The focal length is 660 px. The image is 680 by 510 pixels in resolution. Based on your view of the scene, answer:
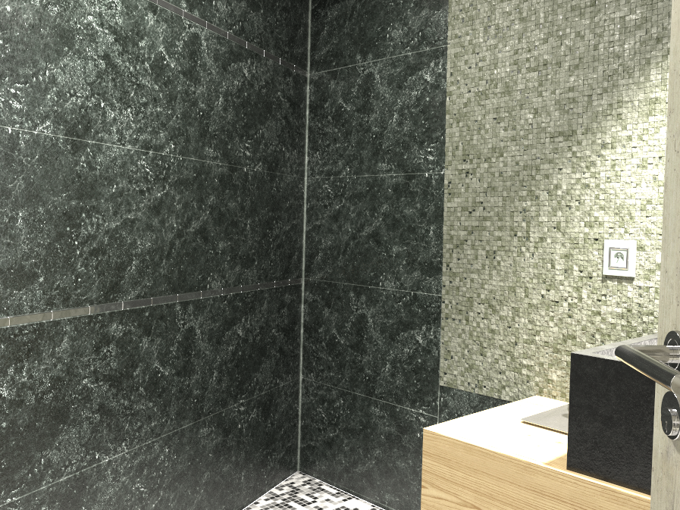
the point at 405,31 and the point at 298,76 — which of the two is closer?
the point at 405,31

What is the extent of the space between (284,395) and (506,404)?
1.52 m

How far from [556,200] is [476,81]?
26.0 inches

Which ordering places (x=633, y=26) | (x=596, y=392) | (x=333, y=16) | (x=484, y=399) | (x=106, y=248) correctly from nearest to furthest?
(x=596, y=392), (x=633, y=26), (x=106, y=248), (x=484, y=399), (x=333, y=16)

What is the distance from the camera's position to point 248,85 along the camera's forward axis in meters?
3.18

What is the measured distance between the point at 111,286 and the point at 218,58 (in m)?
1.10

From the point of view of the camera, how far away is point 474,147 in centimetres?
277

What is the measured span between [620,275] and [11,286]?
76.1 inches

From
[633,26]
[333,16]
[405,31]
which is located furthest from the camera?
[333,16]

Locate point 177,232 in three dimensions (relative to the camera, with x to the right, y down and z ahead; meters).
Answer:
(-0.63, -0.09, 2.78)

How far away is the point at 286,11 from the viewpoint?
11.3ft

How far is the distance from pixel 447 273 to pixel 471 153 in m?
0.54

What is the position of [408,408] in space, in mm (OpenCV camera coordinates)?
(319, 722, 3104)

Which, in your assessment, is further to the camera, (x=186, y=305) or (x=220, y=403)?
(x=220, y=403)

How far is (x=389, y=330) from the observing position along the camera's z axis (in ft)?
10.5

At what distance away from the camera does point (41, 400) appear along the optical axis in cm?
225

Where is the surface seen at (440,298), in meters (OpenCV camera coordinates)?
(0.45, 0.19, 2.94)

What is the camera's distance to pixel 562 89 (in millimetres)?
2423

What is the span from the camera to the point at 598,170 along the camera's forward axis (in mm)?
2306

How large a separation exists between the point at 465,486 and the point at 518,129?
4.57ft

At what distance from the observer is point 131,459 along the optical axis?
2.61m

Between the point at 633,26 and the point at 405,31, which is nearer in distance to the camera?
the point at 633,26

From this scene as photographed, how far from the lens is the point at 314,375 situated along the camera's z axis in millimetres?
3667
